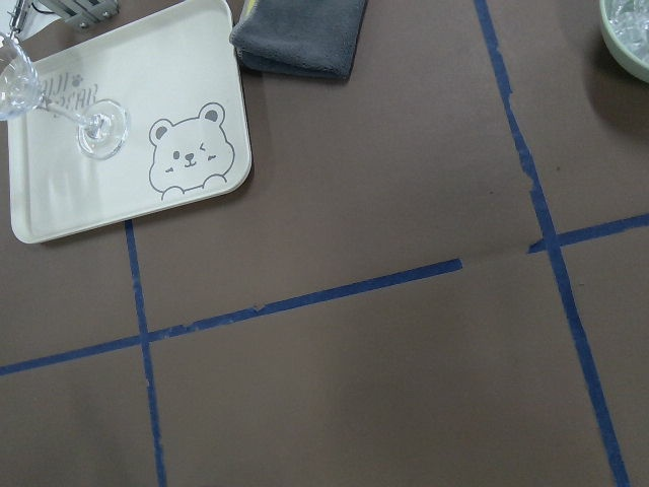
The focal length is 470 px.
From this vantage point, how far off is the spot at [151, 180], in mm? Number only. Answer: 503
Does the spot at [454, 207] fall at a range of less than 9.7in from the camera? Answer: no
